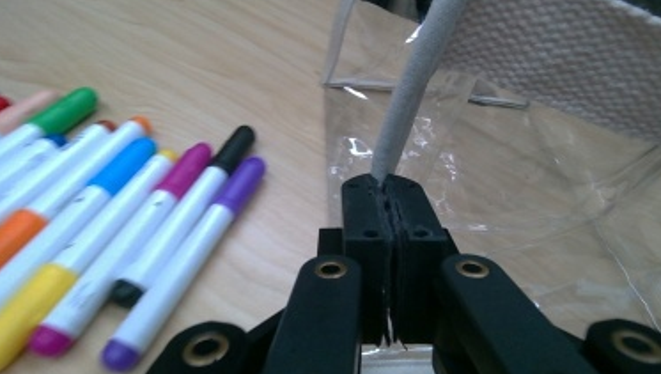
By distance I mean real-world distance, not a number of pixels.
straight-line distance the point at (x=573, y=252) to the point at (x=381, y=174): 203 millimetres
range to the point at (x=240, y=130): 260 millimetres
lens-to-point at (x=236, y=123) distance: 286 millimetres
measured depth of the point at (x=105, y=247): 194 millimetres
farthest of the point at (x=573, y=252) and the point at (x=39, y=256): the point at (x=573, y=252)
the point at (x=381, y=174) depth (from camera): 117 millimetres
the point at (x=222, y=277) distance from viewpoint: 204 millimetres
